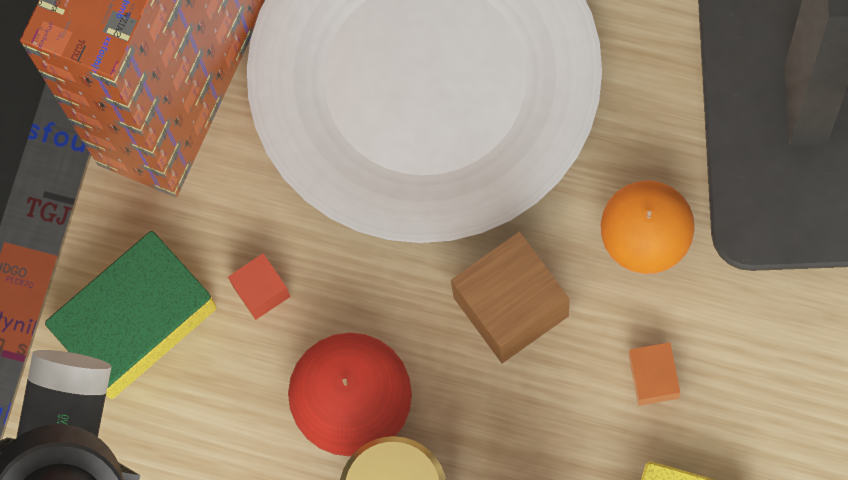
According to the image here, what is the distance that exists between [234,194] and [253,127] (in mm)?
48

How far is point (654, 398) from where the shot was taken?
1762 millimetres

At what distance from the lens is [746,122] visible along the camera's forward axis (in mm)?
1811

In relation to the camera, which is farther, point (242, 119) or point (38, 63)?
point (242, 119)

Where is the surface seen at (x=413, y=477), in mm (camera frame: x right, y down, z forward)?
(-6, 144, 1652)

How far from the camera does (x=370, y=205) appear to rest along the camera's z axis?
5.922ft

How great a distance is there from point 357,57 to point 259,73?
6.8 centimetres

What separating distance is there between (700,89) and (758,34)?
0.053 metres

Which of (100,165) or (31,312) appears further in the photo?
(31,312)

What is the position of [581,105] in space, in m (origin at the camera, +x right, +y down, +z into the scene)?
(0.105, -0.090, 1.811)

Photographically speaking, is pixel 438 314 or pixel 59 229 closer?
pixel 438 314

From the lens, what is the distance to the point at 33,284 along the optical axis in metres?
2.696

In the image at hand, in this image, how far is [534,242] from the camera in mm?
1808

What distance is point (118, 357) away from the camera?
5.788 ft

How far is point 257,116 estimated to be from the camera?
181.7 centimetres

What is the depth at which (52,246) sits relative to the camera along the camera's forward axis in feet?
8.873

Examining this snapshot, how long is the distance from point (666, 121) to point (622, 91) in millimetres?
36
